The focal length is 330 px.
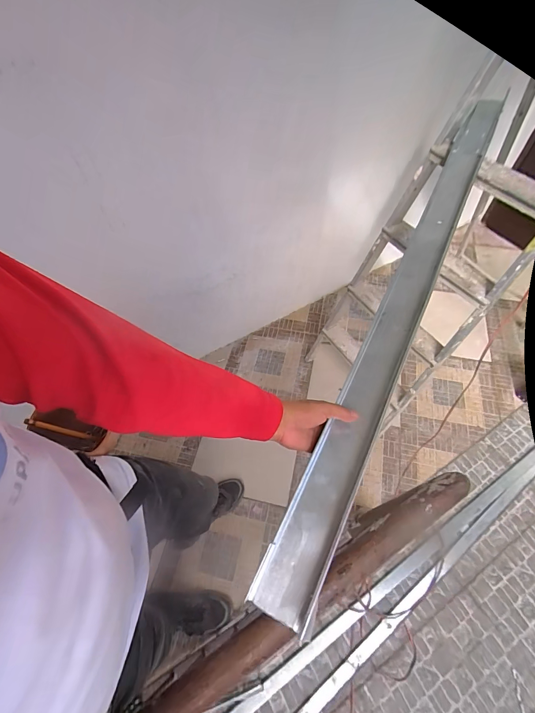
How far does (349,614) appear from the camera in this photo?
1076mm

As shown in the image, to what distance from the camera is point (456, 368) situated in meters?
1.57

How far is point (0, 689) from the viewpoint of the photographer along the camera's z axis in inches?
6.83

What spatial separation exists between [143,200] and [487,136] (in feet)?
3.24

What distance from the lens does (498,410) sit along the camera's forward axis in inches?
56.62

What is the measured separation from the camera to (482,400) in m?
1.47

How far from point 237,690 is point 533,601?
996mm

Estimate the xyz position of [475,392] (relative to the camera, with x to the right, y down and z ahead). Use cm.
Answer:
(94.5, 16.1, 149.6)

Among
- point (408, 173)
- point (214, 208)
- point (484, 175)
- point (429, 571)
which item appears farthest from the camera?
point (408, 173)

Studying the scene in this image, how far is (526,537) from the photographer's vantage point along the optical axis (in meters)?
1.18

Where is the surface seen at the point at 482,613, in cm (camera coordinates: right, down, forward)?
(70.1, 83.6, 107.3)

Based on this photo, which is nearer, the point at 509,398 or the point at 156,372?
the point at 156,372

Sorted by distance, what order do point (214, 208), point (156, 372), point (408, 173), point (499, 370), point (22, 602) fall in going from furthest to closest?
point (499, 370) > point (408, 173) > point (214, 208) > point (156, 372) > point (22, 602)

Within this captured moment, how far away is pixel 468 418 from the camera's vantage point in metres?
1.42

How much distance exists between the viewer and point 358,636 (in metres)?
1.05

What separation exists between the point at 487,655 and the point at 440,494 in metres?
0.93

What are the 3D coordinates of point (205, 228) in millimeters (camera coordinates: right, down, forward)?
(-203, -423, 1088)

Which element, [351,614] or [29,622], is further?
[351,614]

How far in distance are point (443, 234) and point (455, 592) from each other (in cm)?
115.0

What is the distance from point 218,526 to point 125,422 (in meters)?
1.08

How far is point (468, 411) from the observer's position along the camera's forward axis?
4.760 feet

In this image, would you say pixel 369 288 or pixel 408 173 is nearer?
pixel 369 288

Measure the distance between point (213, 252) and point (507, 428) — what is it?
1409mm
